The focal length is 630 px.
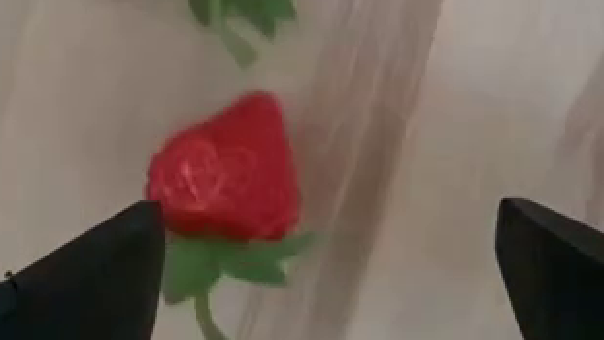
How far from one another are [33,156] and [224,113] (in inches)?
2.03

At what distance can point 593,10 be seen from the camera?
13.9cm

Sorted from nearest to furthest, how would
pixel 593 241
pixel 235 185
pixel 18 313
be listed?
pixel 18 313
pixel 593 241
pixel 235 185

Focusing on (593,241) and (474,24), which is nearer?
(593,241)

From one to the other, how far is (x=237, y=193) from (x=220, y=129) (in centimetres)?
1.5

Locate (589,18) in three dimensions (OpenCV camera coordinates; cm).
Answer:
(6.4, -3.4, 14.0)

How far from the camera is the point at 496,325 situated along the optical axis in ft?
0.494

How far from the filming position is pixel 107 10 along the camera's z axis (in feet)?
0.472

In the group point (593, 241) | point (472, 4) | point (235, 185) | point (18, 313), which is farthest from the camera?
point (472, 4)

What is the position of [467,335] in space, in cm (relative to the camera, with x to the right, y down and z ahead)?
(3.8, 3.8, 15.1)

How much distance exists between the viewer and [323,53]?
143mm

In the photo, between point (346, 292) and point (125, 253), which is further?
point (346, 292)

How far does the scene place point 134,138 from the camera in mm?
148

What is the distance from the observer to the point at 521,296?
10.0 centimetres

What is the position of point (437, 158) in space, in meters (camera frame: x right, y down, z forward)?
(0.031, -0.003, 0.146)

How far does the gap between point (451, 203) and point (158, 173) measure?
6.7 cm

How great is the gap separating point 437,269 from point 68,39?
0.102 metres

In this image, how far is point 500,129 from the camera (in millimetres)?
144

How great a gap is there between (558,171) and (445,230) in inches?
1.11

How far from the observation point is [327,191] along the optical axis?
0.148 m

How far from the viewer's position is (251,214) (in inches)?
4.77

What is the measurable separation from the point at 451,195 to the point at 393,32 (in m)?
0.040

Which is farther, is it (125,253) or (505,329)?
(505,329)
